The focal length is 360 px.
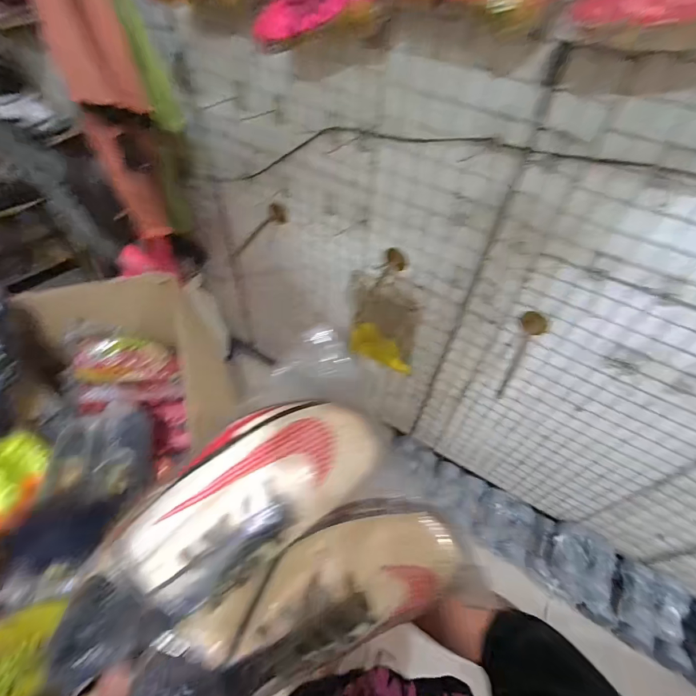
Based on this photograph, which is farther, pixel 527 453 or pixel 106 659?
pixel 527 453

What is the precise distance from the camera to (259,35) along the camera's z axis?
630mm

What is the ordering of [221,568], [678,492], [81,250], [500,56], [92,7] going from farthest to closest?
[81,250] > [678,492] > [92,7] > [500,56] > [221,568]

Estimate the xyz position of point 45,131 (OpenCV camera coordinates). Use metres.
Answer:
(-1.023, -0.735, 1.224)

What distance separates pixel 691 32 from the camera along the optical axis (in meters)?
0.367

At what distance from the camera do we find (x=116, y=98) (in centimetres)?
81.6

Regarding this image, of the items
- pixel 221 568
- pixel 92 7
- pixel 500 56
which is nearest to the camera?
pixel 221 568

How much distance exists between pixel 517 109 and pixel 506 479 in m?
1.281

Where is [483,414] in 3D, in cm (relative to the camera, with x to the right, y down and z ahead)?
(48.7, 23.4, 127.1)

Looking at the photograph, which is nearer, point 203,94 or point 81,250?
point 203,94

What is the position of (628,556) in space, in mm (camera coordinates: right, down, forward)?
(1008, 747, 1276)

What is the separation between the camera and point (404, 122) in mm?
773

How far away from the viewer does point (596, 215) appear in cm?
68.7

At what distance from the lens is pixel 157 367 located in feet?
2.626

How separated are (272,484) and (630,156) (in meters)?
0.769

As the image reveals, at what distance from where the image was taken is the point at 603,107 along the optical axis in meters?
0.557

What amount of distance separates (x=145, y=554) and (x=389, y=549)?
6.04 inches

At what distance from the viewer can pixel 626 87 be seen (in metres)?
0.522

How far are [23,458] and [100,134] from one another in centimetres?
75.7

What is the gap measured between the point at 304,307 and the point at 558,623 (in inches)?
60.36

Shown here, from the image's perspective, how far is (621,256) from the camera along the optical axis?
2.325ft

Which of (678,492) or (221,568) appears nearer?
(221,568)

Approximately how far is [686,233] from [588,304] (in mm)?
214
